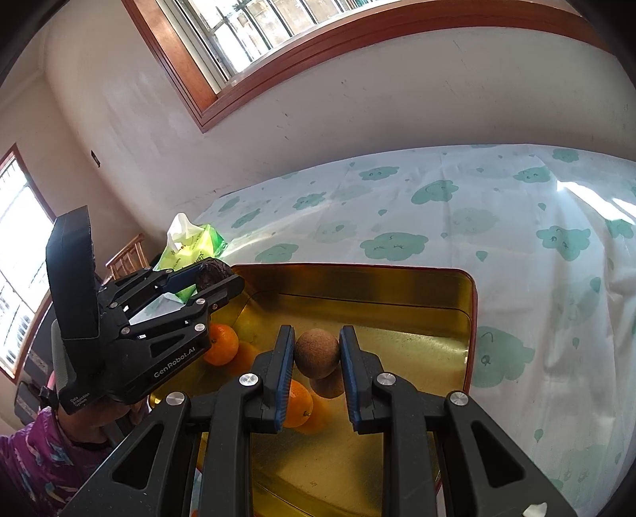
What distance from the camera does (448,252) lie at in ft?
0.67

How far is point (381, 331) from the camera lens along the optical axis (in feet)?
0.60

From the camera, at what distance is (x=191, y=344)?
0.13 meters

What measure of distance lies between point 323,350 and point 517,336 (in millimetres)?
140

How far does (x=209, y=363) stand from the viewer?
217mm

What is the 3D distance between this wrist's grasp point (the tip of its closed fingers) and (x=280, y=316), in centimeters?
12.0

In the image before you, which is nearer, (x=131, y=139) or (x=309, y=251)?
(x=309, y=251)

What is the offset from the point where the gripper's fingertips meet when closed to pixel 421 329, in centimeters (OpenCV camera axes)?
(7.7, 0.8, 4.0)

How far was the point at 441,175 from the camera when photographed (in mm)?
291

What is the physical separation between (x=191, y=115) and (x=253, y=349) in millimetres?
867

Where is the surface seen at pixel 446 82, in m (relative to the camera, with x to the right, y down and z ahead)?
(0.252, -0.368, 0.320)

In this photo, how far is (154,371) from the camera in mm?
111

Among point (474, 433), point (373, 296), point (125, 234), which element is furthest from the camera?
point (125, 234)

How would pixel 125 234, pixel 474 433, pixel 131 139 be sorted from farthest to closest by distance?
pixel 125 234, pixel 131 139, pixel 474 433

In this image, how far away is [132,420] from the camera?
0.14 metres

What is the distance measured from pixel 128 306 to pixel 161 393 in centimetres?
8.9

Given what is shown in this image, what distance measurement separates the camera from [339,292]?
8.47 inches

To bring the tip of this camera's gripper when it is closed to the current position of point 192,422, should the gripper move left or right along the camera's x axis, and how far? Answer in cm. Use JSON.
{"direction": "left", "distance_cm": 4.2}

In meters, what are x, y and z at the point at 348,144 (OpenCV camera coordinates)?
(0.080, -0.315, 0.554)

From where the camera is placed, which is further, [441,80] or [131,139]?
[131,139]

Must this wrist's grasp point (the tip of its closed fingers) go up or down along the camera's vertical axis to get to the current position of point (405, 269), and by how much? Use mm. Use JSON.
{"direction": "up", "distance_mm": 37}

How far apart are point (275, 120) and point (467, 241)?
1.992 feet

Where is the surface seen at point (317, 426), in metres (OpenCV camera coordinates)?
(0.000, 0.112, 0.150)

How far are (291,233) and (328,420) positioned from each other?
0.848 feet

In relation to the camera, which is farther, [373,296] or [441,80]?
[441,80]

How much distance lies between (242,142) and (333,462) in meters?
0.84

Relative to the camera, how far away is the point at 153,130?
830 millimetres
